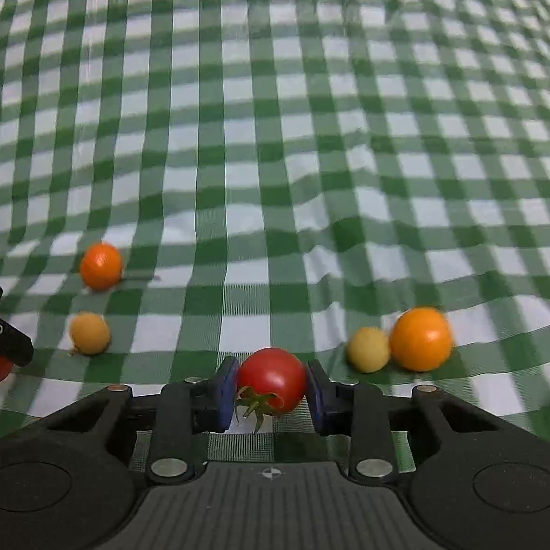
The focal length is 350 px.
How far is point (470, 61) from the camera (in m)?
0.326
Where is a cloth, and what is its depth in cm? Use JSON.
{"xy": [277, 159], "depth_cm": 32.9}
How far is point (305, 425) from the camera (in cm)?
17.1
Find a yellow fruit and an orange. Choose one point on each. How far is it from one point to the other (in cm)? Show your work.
Yellow fruit: pixel (367, 349), depth ≈ 19.5 cm
Orange: pixel (421, 339), depth ≈ 18.1 cm
Offset across the image ≈ 2.9 cm
Depth offset = 19.5 − 18.1 = 1.4 cm
Distance = √(offset across the image² + depth offset²) = √(2.9² + 1.4²) = 3.2 cm
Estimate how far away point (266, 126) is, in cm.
34.0
